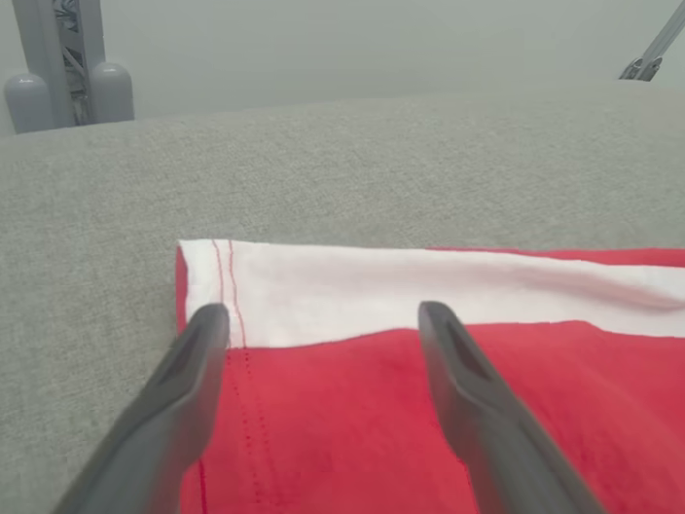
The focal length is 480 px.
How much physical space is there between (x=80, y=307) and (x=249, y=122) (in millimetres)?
156

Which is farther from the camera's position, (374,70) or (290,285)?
(374,70)

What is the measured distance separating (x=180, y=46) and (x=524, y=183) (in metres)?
0.386

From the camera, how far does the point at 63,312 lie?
154 millimetres

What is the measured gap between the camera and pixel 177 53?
49.6 centimetres

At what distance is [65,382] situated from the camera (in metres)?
0.138

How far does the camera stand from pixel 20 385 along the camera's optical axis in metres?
0.135

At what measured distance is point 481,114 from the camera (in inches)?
13.74

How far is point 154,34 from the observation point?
47.0 centimetres

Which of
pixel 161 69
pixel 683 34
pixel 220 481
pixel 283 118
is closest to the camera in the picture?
pixel 220 481

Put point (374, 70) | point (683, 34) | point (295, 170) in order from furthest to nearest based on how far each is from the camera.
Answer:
point (683, 34) → point (374, 70) → point (295, 170)

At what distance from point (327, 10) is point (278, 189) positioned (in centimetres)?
39.7

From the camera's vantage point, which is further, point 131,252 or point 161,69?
point 161,69

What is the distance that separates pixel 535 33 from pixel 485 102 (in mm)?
457

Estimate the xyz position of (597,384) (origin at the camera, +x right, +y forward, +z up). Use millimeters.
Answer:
(79, 151, -39)

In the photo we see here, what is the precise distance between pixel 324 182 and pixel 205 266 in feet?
0.320

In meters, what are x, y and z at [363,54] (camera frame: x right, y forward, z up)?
(0.026, 0.609, 0.257)

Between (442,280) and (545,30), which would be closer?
(442,280)

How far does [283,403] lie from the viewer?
141mm

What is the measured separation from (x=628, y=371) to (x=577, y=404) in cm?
3.5

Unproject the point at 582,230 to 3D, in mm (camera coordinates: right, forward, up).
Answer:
(128, 262, 14)

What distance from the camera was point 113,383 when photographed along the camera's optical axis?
142 mm

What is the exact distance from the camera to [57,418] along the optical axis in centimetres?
13.1
